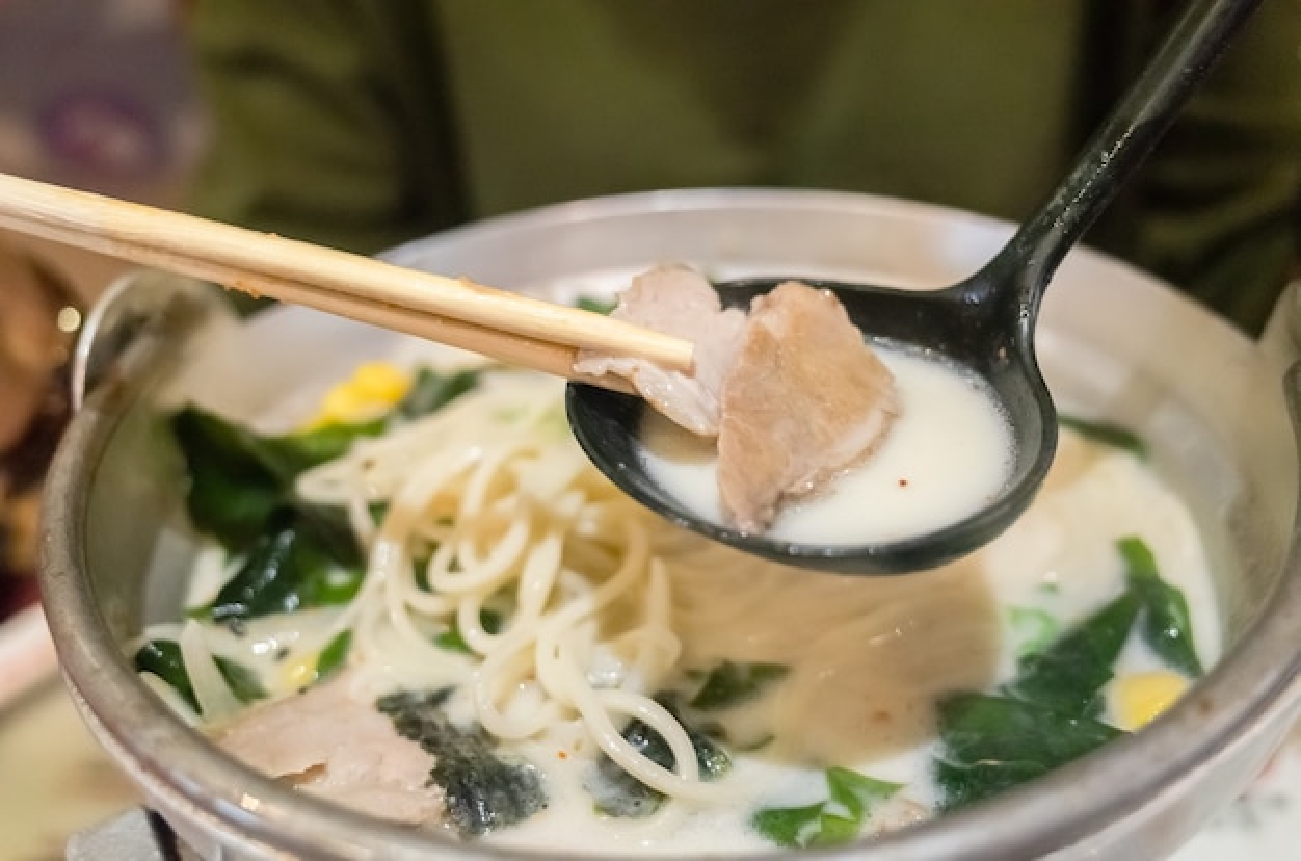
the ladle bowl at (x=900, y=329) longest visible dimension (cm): 8.1
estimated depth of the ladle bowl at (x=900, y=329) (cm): 37.4
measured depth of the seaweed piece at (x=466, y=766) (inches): 13.3
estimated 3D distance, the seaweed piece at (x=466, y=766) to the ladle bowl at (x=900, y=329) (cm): 11.5
